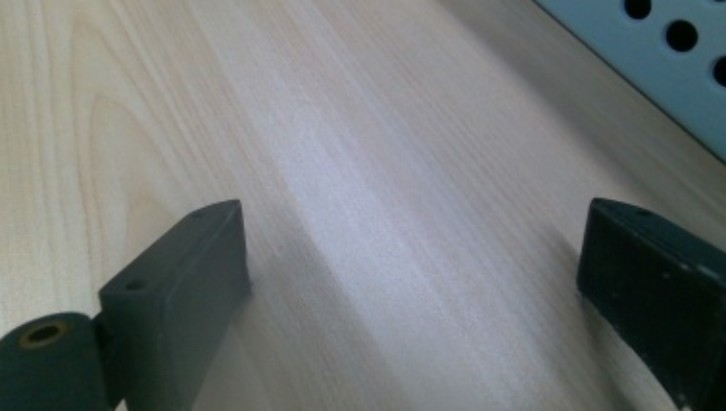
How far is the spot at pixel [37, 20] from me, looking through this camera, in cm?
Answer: About 15.3 cm
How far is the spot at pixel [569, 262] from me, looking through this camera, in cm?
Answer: About 10.2 cm
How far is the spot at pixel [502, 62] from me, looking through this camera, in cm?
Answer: About 13.5 cm
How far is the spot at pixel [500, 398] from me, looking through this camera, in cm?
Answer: About 8.9 cm
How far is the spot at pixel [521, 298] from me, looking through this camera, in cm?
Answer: About 9.9 cm
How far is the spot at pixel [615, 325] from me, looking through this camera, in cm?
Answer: About 7.7 cm
